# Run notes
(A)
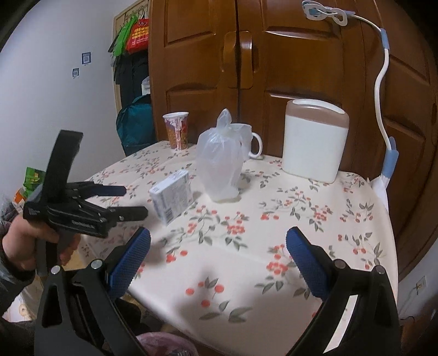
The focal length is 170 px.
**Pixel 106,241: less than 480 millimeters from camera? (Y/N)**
Y.

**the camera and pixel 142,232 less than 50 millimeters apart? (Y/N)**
N.

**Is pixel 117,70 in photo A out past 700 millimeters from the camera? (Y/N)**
Y.

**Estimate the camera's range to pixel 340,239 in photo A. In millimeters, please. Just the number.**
218

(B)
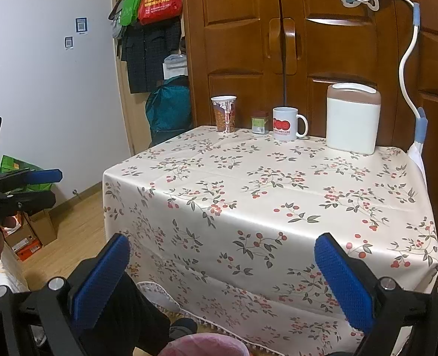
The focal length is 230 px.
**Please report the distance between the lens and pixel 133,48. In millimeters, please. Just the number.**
1596

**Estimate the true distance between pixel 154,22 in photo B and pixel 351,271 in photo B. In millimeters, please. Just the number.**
1891

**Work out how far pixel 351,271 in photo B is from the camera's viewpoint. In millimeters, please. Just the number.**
80

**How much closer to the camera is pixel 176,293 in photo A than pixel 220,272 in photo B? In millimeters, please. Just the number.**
302

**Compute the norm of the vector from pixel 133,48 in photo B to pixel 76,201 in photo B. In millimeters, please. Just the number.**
1500

